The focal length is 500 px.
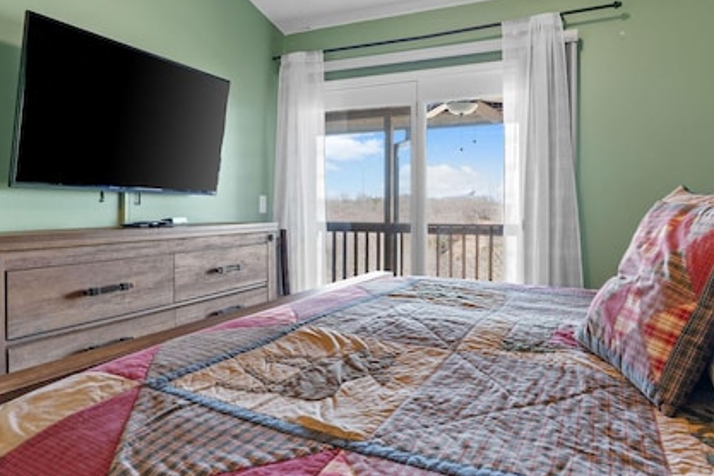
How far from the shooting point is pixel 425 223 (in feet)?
11.3

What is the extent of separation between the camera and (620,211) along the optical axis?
287cm

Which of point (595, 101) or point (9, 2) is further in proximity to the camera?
point (595, 101)

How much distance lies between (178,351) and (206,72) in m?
2.39

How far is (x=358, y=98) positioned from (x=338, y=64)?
30cm

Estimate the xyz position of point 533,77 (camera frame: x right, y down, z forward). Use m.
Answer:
(1.09, -0.99, 2.95)

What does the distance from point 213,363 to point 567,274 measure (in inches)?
96.2

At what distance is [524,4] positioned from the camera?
9.99 ft

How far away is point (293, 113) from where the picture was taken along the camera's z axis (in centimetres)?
368

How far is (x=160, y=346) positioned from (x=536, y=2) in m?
3.01

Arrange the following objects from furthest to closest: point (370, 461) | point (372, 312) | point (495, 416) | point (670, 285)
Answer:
point (372, 312) → point (670, 285) → point (495, 416) → point (370, 461)

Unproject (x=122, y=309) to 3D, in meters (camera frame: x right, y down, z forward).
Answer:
(-0.97, 0.29, 2.14)

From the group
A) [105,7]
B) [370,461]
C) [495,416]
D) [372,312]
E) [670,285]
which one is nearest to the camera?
[370,461]

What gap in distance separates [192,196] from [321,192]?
0.94 m

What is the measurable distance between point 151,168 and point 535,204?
7.18 ft

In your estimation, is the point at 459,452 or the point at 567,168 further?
the point at 567,168

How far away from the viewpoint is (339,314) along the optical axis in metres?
1.42

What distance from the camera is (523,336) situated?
117 cm

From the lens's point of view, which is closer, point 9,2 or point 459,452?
point 459,452

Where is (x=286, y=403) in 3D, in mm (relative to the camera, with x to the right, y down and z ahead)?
(-111, 265, 830)

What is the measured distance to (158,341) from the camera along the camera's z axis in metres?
1.32

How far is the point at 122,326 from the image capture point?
2.16 meters

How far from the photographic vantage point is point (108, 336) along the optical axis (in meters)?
2.10
